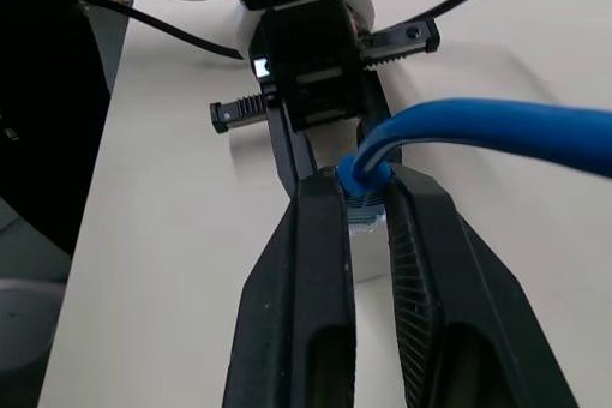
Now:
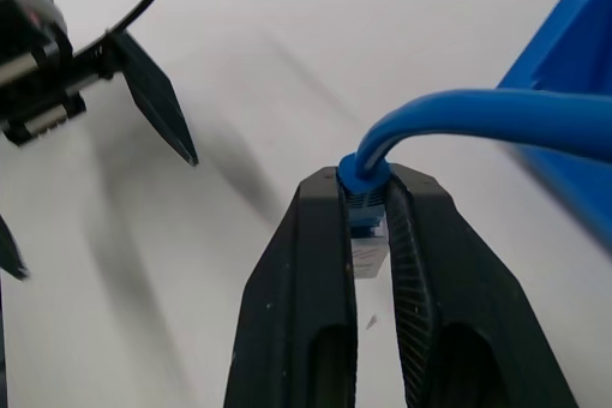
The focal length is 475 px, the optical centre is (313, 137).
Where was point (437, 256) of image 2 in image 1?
on the gripper
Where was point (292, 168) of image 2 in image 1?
hidden
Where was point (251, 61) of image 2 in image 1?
[464, 14]
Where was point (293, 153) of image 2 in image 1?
hidden
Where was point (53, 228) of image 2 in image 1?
[191, 120]
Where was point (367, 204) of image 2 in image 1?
on the gripper
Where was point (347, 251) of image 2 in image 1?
on the gripper
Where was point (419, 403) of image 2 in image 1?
on the gripper
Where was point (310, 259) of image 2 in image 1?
on the gripper
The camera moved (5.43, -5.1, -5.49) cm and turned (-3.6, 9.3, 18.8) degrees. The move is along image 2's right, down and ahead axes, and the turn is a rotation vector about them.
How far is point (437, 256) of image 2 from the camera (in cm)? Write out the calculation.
In image 1: it moves with the camera, so can't triangulate
Depth by eye ≈ 6.7 cm
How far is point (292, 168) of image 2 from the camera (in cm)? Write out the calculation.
In image 1: hidden, so can't triangulate
Depth by eye ≈ 26.8 cm
